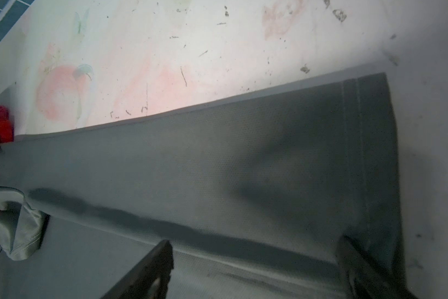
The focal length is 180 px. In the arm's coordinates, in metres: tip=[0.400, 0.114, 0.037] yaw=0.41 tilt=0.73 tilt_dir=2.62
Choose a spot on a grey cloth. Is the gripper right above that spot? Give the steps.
Grey cloth: pixel (248, 177)
Where the gripper would land: (261, 235)
Gap right in the picture ≈ -0.008 m
Gap up in the picture ≈ 0.031 m
Picture right, in the arm's axes = (cos(yaw), sin(yaw)) = (cos(0.41), sin(0.41)) = (0.917, 0.399)
Picture up, in the arm's axes = (-sin(yaw), cos(yaw)) = (-0.399, 0.917)
Move = gap right × picture right + gap up × picture up = -0.008 × (0.917, 0.399) + 0.031 × (-0.399, 0.917) = (-0.020, 0.025) m
New position = tip + move = (0.400, 0.114) + (-0.020, 0.025) = (0.380, 0.139) m
Length of the move = √((-0.020)² + 0.025²) = 0.032 m
Lined up (within 0.02 m)? 0.032 ≥ 0.02, so no
